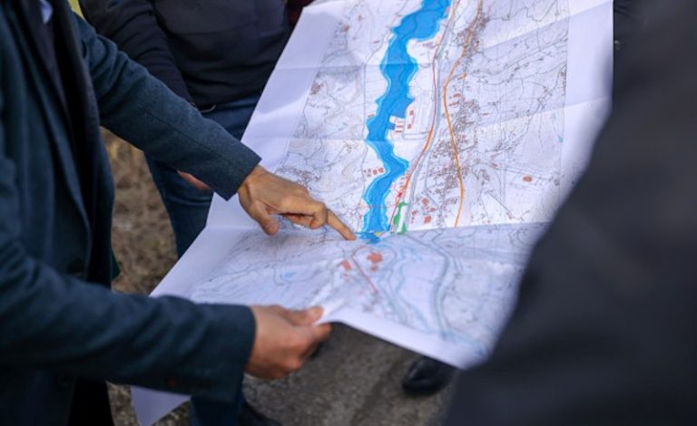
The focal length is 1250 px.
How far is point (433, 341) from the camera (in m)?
1.843
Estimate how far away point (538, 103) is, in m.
2.283
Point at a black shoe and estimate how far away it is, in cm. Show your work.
Location: (427, 377)
Edges: (402, 385), (455, 368)
Size in pixels = sqrt((455 - 402)^2 + (385 - 368)^2) = 56 px
Real size ≈ 14.0 cm
Distance from the camera = focal length * real size / size in pixels = 1250 * 14.0 / 56 = 312.5 cm
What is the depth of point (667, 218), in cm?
132.4
